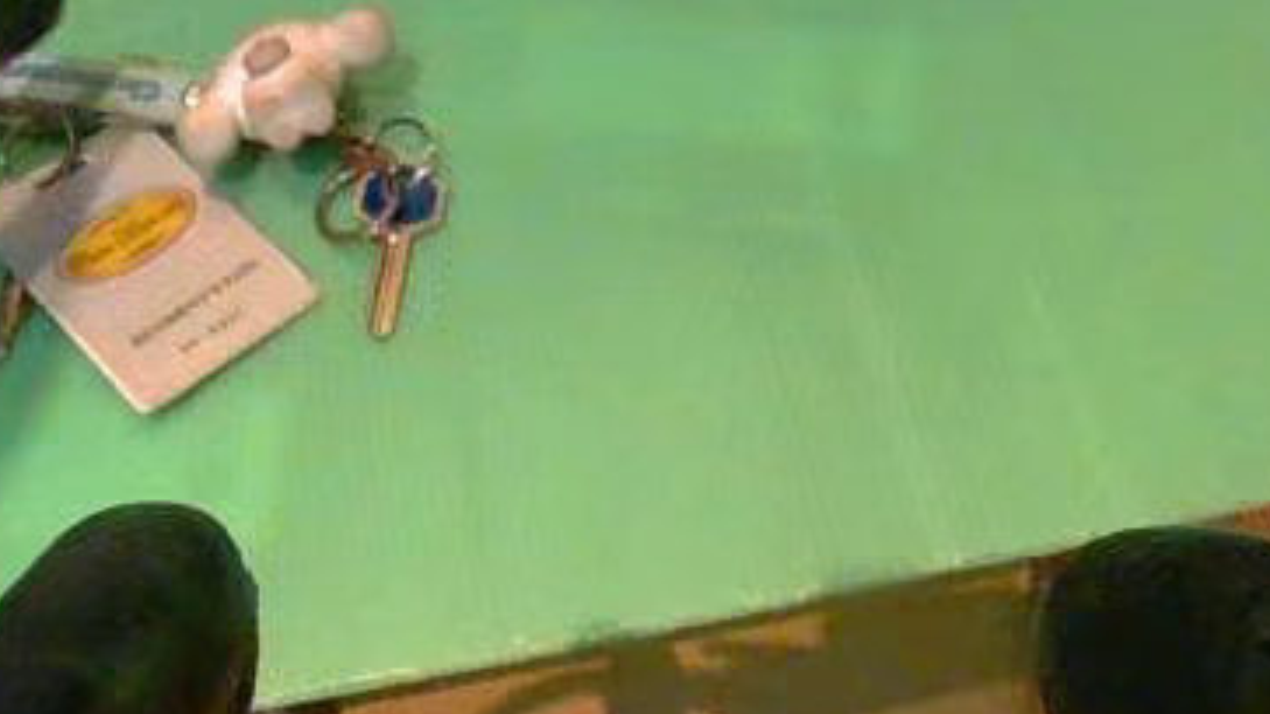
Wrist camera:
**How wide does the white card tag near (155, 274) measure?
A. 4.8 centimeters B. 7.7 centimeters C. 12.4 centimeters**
A

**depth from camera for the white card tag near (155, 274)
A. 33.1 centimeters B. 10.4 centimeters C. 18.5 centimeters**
A

